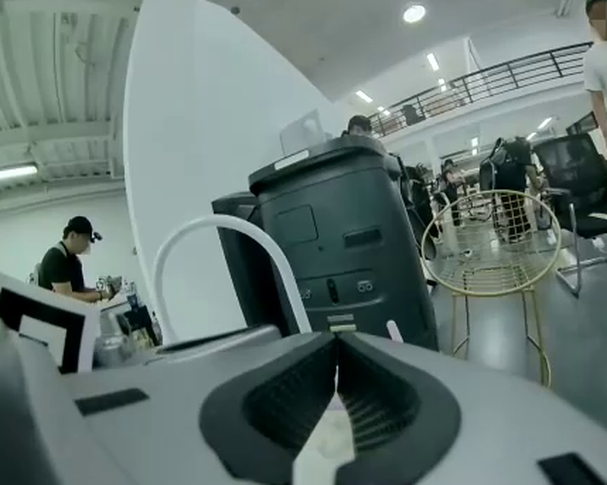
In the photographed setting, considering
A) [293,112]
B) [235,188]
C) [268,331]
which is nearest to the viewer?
[268,331]

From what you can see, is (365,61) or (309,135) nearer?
(309,135)

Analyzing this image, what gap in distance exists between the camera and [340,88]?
501.8 cm

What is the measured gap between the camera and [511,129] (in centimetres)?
304.8

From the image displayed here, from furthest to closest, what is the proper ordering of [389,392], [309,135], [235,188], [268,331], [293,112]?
[293,112]
[309,135]
[235,188]
[268,331]
[389,392]

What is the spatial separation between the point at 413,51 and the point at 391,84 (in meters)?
1.046

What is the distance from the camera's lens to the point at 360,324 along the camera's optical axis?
0.700 m

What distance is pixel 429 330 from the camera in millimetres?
658

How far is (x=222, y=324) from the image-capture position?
0.669 metres

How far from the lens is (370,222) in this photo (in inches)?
25.30

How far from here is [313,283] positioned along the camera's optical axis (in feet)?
2.504

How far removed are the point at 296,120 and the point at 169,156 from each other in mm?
1804

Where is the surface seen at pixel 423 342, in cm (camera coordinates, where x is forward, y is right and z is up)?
(64.4, 41.0, -36.5)

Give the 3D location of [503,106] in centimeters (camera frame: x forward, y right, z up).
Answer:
(287.9, 422.1, 297.4)

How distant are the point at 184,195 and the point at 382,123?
18.936 ft

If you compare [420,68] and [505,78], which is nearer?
[505,78]

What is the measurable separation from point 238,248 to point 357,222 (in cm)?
61.4

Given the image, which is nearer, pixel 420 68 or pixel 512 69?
pixel 512 69

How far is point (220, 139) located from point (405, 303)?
177.0 cm

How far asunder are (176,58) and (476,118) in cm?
552.7

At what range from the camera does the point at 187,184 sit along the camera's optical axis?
25.35 inches

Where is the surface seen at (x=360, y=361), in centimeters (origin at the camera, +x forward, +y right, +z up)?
(8.6, 2.3, -5.3)

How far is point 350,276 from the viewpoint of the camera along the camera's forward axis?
0.693 m
